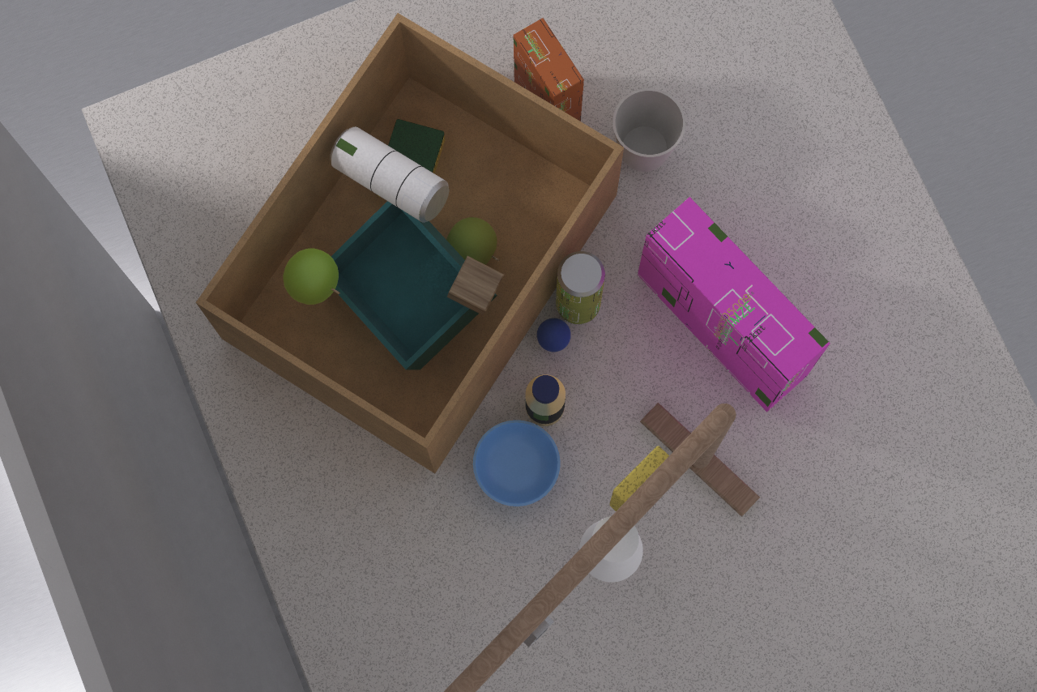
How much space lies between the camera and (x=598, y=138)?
1.985 meters

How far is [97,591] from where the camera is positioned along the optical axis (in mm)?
1555

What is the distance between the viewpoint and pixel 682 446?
178.8cm

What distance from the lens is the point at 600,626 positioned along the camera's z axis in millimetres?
2030

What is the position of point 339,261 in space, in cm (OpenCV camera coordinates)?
(-20.6, -9.7, 205.6)

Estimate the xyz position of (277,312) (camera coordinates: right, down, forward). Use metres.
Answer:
(-0.285, -0.040, 2.114)

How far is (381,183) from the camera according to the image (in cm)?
198.4

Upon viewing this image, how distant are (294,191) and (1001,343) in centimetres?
84.2

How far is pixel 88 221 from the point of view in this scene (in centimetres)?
306.7

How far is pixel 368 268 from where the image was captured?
2.094 metres

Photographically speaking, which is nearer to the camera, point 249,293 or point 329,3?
point 249,293

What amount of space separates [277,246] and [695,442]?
581mm

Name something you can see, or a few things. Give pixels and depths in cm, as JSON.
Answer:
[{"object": "box", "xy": [547, 69], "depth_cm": 200.3}]

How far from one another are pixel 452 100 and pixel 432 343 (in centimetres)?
32.9

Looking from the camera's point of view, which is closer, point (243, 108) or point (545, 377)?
point (545, 377)

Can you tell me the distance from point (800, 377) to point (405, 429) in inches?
18.06

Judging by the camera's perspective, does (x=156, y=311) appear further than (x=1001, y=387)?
Yes

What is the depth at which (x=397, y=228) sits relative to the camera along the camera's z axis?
2.087 metres
